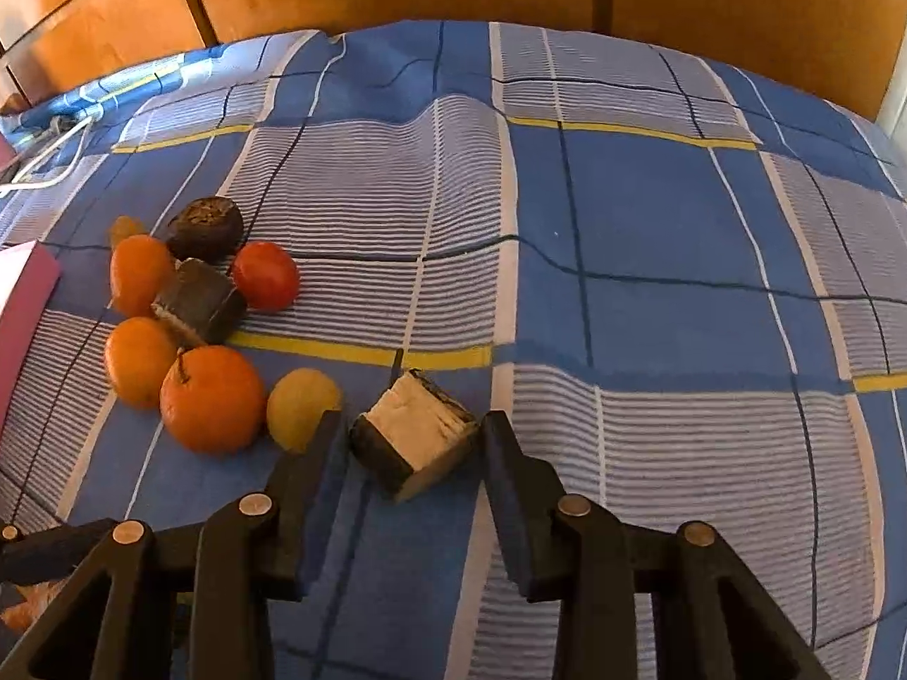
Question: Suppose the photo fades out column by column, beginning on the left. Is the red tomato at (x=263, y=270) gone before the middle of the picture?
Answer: yes

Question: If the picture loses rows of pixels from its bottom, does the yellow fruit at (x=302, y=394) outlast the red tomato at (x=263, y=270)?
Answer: no

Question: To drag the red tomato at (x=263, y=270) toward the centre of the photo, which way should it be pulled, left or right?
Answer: right

